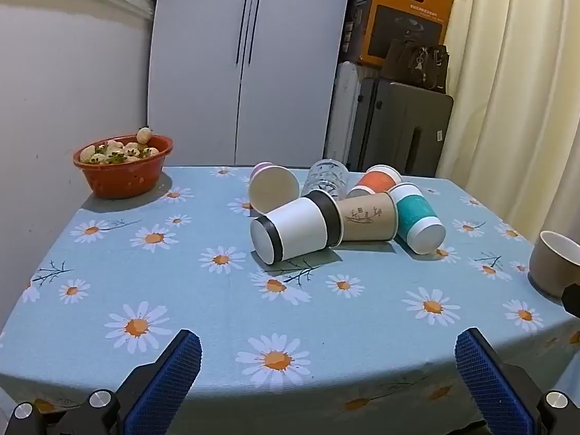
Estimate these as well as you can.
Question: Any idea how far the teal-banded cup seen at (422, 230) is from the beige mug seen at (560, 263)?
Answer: 20.6cm

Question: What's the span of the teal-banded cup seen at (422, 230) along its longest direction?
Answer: 11.0cm

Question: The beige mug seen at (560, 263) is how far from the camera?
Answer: 35.5cm

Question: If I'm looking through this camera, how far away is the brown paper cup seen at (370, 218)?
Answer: 40.7cm

